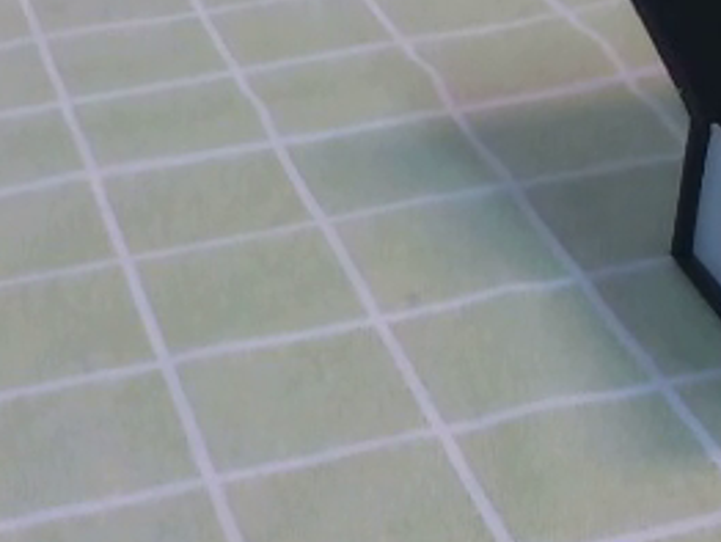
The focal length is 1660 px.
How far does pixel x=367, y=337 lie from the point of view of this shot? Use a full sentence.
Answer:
Pixel x=367, y=337 appears at a camera distance of 0.366 meters.
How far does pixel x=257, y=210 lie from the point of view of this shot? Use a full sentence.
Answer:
Pixel x=257, y=210 appears at a camera distance of 0.408 meters.
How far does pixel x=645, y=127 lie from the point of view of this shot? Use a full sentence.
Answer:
Pixel x=645, y=127 appears at a camera distance of 0.436 meters.
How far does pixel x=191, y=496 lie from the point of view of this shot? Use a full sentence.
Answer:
Pixel x=191, y=496 appears at a camera distance of 0.323 meters.
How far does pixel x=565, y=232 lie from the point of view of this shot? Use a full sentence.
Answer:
Pixel x=565, y=232 appears at a camera distance of 0.398 meters.
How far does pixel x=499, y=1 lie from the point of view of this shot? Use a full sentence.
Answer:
Pixel x=499, y=1 appears at a camera distance of 0.498 meters.
